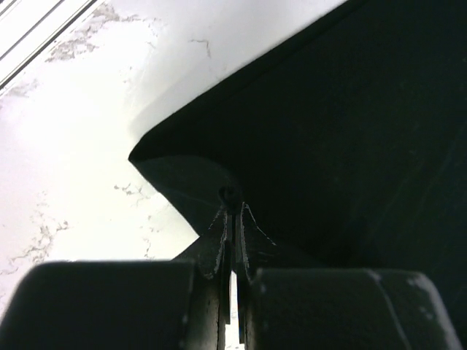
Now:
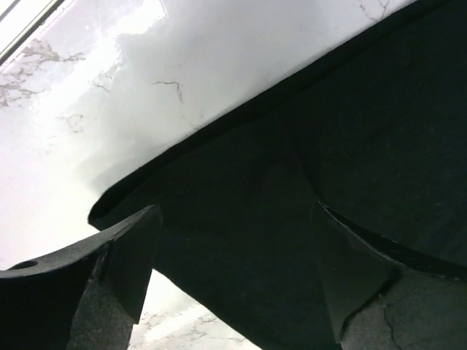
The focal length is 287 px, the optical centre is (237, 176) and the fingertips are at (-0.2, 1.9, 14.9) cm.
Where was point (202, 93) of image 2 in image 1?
[225, 50]
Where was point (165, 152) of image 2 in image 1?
[194, 100]
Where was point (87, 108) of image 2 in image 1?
[136, 60]
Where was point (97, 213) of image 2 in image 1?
[134, 152]
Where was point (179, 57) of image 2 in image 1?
[209, 21]
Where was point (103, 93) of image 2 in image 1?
[150, 49]
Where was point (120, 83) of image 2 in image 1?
[163, 40]
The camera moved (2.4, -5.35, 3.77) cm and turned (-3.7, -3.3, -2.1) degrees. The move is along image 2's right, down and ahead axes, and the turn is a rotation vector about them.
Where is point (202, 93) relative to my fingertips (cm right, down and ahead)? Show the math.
Same point in image 1: (225, 50)
Lens distortion: small
Corrected for the turn = (225, 50) rotated by (3.7, 3.3, 2.1) degrees = (247, 27)
Parallax in y = 27 - 93 = -66 px
Pixels from centre = 27 - 176 = -149 px
Depth = (focal length * move down - pixels from centre * move ahead) / parallax = (287 * (-5.35) - (-149) * 3.77) / (-66) = (-1535.45 - (-561.73)) / (-66) = -973.72 / (-66) = 14.8 cm
Right of the camera = (x - centre x) * depth / focal length = (202 - 237) * 14.8 / 287 = -1.8 cm
Down from the camera = (y - centre y) * depth / focal length = (93 - 176) * 14.8 / 287 = -4.3 cm
Offset = (right, down, depth) - fingertips = (-1.8, -4.3, 14.8) - (-0.2, 1.9, 14.9) = (-1.6, -6.2, -0.1) cm
Between the fingers? no
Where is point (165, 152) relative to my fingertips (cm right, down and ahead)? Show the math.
Same point in image 1: (194, 100)
Lens distortion: small
Corrected for the turn = (194, 100) rotated by (3.7, 3.3, 2.1) degrees = (213, 79)
Parallax in y = 79 - 152 = -73 px
Pixels from centre = 79 - 176 = -97 px
Depth = (focal length * move down - pixels from centre * move ahead) / parallax = (287 * (-5.35) - (-97) * 3.77) / (-73) = (-1535.45 - (-365.69)) / (-73) = -1169.76 / (-73) = 16.0 cm
Right of the camera = (x - centre x) * depth / focal length = (165 - 237) * 16.0 / 287 = -4.0 cm
Down from the camera = (y - centre y) * depth / focal length = (152 - 176) * 16.0 / 287 = -1.3 cm
Offset = (right, down, depth) - fingertips = (-4.0, -1.3, 16.0) - (-0.2, 1.9, 14.9) = (-3.8, -3.2, 1.1) cm
Between the fingers? no
